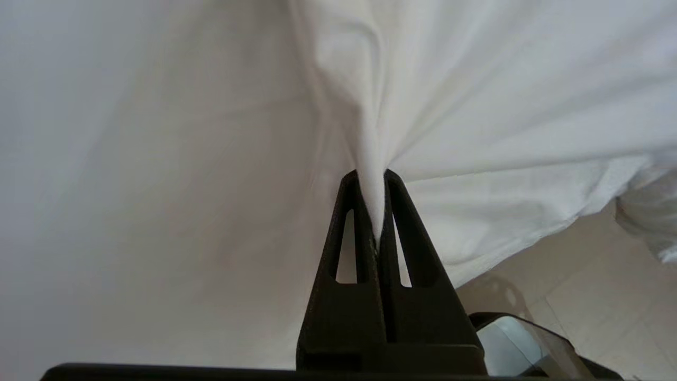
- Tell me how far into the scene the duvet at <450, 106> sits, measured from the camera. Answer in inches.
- 6.6 inches
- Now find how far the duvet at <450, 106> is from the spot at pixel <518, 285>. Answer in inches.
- 32.5 inches
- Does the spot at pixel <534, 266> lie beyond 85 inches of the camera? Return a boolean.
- false
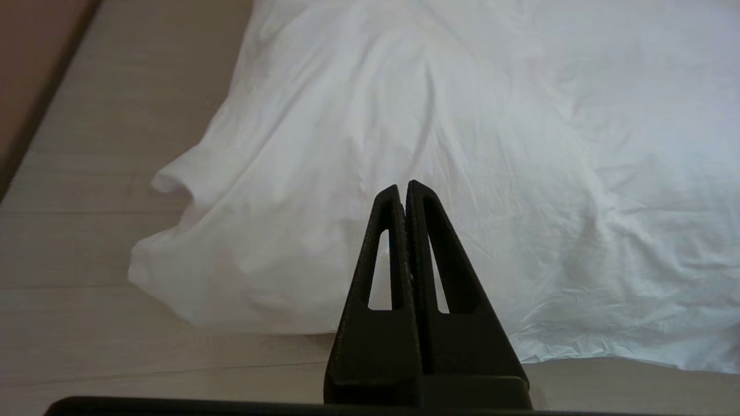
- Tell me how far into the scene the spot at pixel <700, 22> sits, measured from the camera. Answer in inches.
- 28.1 inches
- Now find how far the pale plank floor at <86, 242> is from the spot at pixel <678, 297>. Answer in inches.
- 49.2 inches
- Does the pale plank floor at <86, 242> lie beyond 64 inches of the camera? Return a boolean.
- false
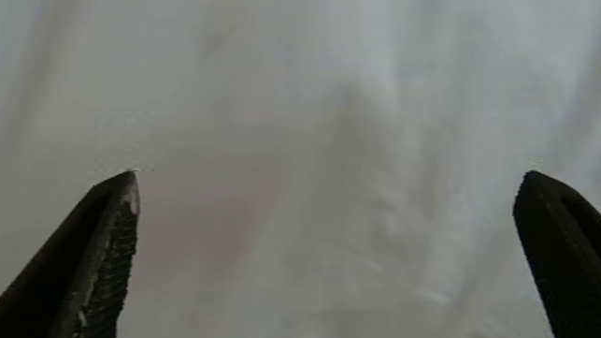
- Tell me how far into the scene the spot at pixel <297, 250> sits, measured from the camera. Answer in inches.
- 8.2 inches
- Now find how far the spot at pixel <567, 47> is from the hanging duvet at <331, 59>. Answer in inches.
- 3.0 inches
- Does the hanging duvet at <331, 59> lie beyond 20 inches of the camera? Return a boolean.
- false
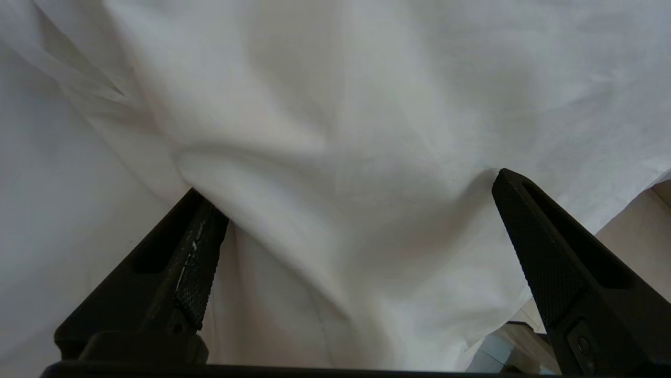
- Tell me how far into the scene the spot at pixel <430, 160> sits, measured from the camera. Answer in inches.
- 4.5 inches
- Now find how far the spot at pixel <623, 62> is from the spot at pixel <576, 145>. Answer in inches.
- 1.3 inches
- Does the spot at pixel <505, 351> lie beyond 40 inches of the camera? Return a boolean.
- false
